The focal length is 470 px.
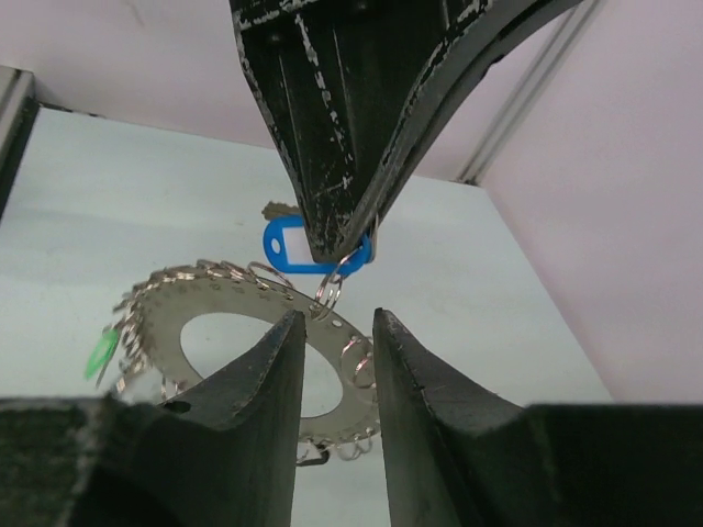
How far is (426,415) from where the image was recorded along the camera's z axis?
7.2cm

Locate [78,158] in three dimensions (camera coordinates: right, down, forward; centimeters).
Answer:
(-32.2, -12.4, 54.6)

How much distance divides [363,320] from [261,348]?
440mm

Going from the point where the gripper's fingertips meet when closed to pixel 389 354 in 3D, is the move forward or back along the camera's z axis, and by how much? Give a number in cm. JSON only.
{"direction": "back", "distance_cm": 4.0}

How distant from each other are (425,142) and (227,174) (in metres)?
0.527

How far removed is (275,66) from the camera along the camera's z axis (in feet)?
0.473

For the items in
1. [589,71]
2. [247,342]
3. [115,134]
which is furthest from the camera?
[589,71]

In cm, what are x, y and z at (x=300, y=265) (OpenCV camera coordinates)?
(-1.9, 0.1, 17.6)

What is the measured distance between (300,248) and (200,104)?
2.015 ft

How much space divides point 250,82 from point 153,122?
2.111 feet

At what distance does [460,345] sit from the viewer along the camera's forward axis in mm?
575

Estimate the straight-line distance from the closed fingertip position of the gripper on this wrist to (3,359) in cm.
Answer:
35.6

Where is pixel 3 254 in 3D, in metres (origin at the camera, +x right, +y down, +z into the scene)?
(-0.324, -0.009, 0.429)

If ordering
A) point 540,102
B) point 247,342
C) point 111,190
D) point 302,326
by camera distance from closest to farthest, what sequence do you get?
1. point 302,326
2. point 247,342
3. point 111,190
4. point 540,102

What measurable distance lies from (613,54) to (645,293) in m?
0.341

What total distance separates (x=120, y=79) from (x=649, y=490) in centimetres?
75.8

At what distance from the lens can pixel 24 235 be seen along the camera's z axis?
45.0cm

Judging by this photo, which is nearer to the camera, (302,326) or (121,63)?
(302,326)

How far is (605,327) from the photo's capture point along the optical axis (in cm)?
64.3

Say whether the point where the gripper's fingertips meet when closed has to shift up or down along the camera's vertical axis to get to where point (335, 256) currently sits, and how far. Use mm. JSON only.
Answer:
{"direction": "up", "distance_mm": 20}

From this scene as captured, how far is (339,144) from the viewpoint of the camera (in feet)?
0.481

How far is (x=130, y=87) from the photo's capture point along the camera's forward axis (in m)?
0.659

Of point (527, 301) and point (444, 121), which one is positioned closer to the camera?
point (444, 121)

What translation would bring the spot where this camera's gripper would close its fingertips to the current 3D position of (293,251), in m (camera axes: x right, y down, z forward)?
(-0.018, -0.022, 0.027)

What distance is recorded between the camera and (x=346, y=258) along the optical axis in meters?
0.164

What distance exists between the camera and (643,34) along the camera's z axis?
63.3 cm
